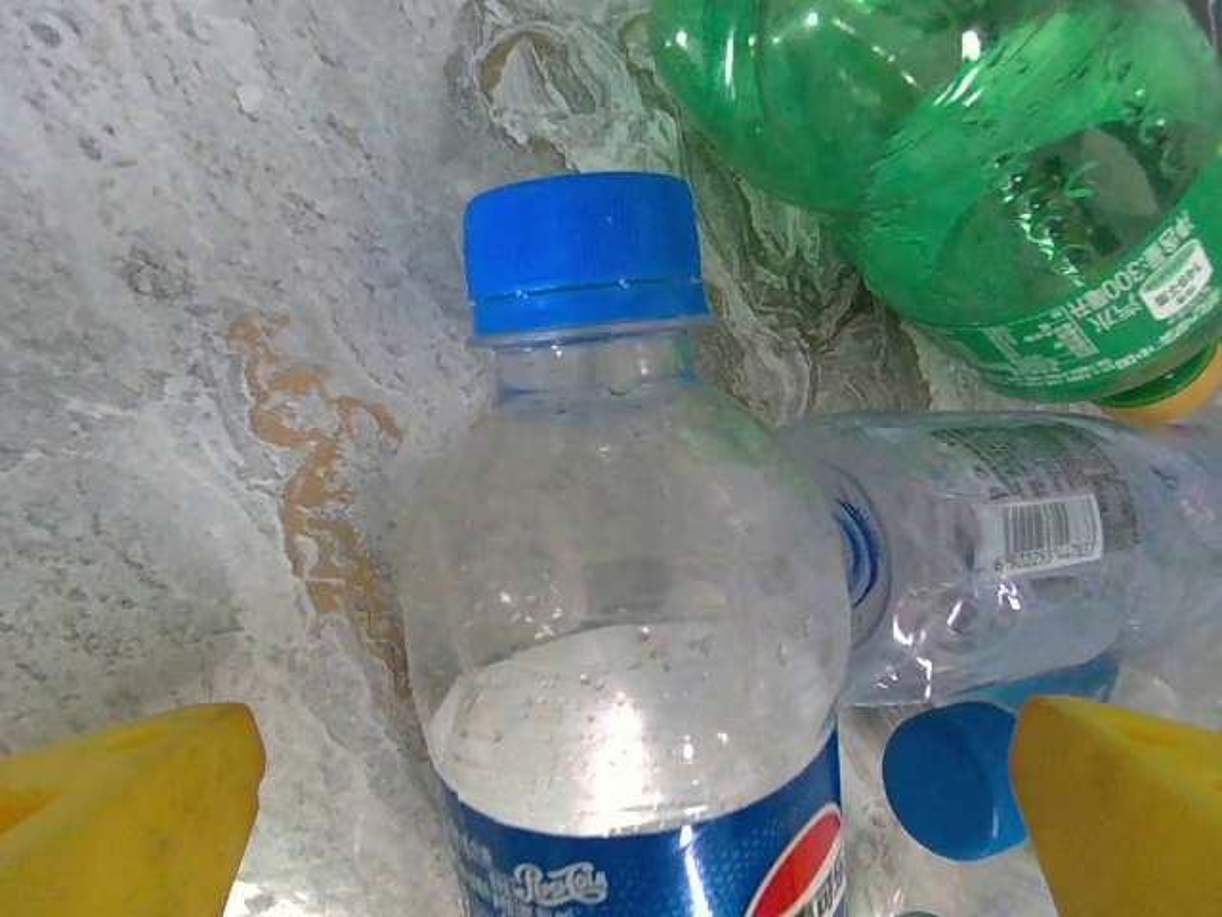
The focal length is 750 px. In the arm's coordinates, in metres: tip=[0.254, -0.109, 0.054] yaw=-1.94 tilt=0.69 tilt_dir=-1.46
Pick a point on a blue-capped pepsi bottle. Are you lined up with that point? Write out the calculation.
Blue-capped pepsi bottle: at (611, 575)
Spot straight below the gripper: (630, 741)
Offset right in the picture ~ -0.007 m
Offset up in the picture ~ 0.024 m
Picture right, in the arm's axes = (cos(yaw), sin(yaw)) = (cos(-1.94), sin(-1.94)) = (-0.361, -0.933)
Picture up, in the arm's axes = (-sin(yaw), cos(yaw)) = (0.933, -0.361)
Move = offset right * picture right + offset up * picture up = -0.007 * (-0.361, -0.933) + 0.024 * (0.933, -0.361) = (0.025, -0.002) m
Target = tip + move = (0.254, -0.109) + (0.025, -0.002) = (0.279, -0.111) m
Distance to move = sqrt(0.025**2 + (-0.002)**2) = 0.025 m
Lined up (within 0.02 m)? 0.025 >= 0.02, so no
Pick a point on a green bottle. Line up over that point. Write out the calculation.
Green bottle: at (955, 172)
Spot straight below the gripper: (630, 741)
Offset right in the picture ~ 0.047 m
Offset up in the picture ~ 0.072 m
Picture right, in the arm's axes = (cos(yaw), sin(yaw)) = (cos(-1.94), sin(-1.94)) = (-0.361, -0.933)
Picture up, in the arm's axes = (-sin(yaw), cos(yaw)) = (0.933, -0.361)
Move = offset right * picture right + offset up * picture up = 0.047 * (-0.361, -0.933) + 0.072 * (0.933, -0.361) = (0.050, -0.070) m
Target = tip + move = (0.254, -0.109) + (0.050, -0.070) = (0.304, -0.179) m
Distance to move = sqrt(0.050**2 + (-0.070)**2) = 0.086 m
Lined up to begin with (within 0.02 m)? 0.086 >= 0.02, so no
